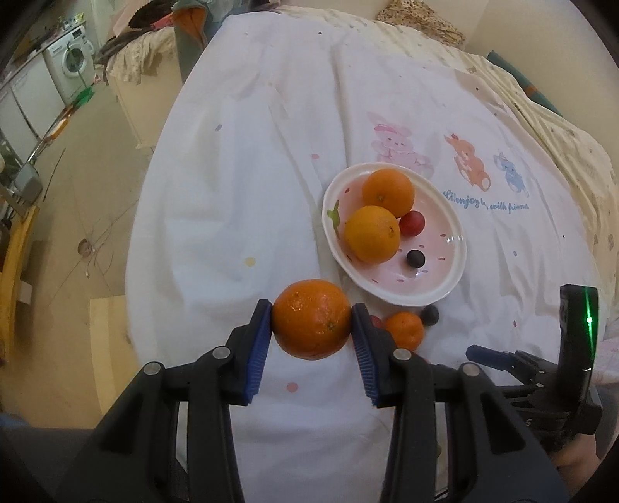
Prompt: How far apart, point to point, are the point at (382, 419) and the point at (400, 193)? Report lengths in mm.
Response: approximately 245 millimeters

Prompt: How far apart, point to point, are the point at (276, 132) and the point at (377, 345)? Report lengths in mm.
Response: approximately 313 millimeters

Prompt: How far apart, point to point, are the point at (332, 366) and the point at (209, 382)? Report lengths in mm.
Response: approximately 168 millimeters

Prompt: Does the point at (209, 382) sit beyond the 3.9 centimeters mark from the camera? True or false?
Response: true

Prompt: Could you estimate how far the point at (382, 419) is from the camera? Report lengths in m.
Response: approximately 0.183 meters

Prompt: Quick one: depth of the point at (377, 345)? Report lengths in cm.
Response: approximately 8.3 centimeters

